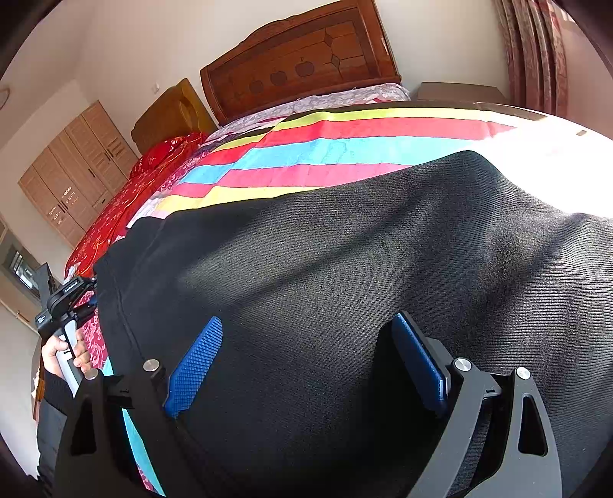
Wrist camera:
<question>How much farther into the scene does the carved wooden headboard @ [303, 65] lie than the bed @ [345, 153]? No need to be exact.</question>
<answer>32 inches</answer>
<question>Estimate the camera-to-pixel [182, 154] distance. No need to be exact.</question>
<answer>64 inches</answer>
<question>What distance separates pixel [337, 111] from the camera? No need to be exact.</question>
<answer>14 inches</answer>
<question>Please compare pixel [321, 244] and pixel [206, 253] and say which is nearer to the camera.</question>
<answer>pixel [321, 244]</answer>
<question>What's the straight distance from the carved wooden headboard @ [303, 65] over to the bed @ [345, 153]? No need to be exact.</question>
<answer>51 inches</answer>
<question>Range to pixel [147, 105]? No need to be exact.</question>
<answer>74 inches</answer>
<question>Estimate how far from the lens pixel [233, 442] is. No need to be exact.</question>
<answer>4 inches</answer>
